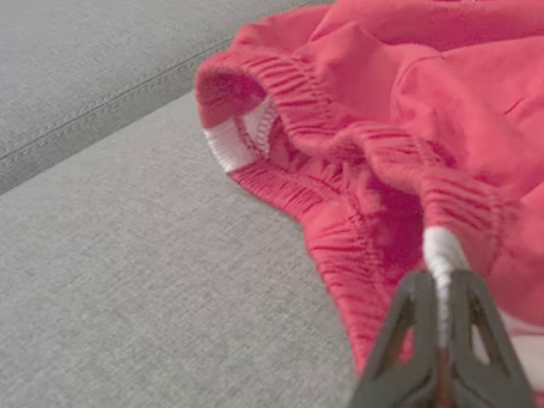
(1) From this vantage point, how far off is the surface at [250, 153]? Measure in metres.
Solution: From where the picture was taken, the surface at [250, 153] is about 0.235 m away.
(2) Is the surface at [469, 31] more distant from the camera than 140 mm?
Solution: yes
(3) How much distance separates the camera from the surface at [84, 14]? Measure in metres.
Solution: From the viewpoint of this photo, the surface at [84, 14] is 0.595 m away.
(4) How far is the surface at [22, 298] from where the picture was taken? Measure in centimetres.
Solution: From the viewpoint of this photo, the surface at [22, 298] is 23.1 cm away.
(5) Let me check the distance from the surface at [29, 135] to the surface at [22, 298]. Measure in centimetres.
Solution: The distance of the surface at [29, 135] from the surface at [22, 298] is about 27.6 cm.
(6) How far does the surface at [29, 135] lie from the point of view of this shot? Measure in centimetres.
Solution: In camera coordinates, the surface at [29, 135] has a depth of 48.1 cm.
